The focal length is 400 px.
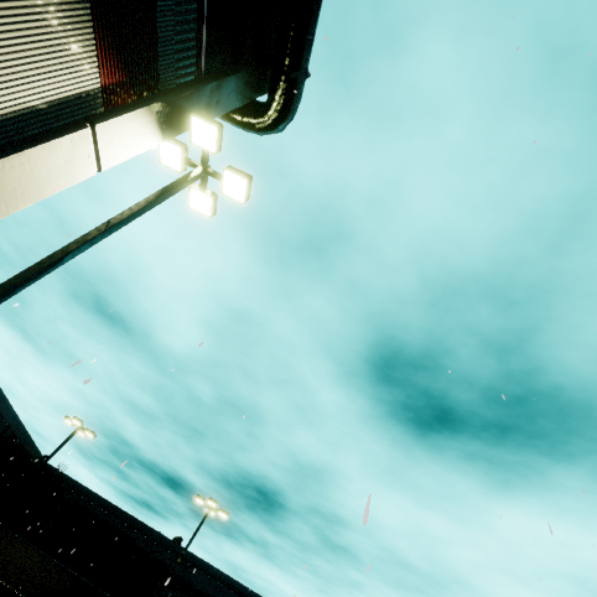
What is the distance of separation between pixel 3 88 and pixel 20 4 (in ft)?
3.59

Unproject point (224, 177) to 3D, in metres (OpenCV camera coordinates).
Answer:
(-1.71, -2.82, 9.41)

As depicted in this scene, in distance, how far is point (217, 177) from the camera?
31.3ft

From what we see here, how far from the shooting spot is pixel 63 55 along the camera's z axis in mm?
6268

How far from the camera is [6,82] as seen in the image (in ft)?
18.8

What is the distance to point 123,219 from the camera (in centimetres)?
773

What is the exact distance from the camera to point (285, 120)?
1197cm

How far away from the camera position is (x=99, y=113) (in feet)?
24.0

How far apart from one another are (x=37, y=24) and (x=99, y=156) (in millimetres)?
2164

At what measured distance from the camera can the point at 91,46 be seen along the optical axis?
660cm

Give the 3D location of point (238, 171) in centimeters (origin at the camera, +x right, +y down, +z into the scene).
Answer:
(-137, -293, 928)

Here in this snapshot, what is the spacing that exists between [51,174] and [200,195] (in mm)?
3707

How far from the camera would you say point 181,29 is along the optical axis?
321 inches

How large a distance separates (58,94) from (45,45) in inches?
27.9

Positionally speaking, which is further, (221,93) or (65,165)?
(221,93)

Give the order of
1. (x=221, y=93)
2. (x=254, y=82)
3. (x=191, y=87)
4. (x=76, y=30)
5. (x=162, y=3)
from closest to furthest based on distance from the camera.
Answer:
(x=76, y=30) < (x=162, y=3) < (x=191, y=87) < (x=221, y=93) < (x=254, y=82)

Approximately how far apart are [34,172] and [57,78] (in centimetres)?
149

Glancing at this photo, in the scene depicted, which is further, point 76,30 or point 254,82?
point 254,82

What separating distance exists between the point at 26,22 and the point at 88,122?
1.63 metres

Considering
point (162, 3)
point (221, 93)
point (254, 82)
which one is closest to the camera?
point (162, 3)

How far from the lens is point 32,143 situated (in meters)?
6.30

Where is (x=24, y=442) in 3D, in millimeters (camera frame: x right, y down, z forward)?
(-27987, 14796, 41819)

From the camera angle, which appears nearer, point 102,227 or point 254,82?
point 102,227
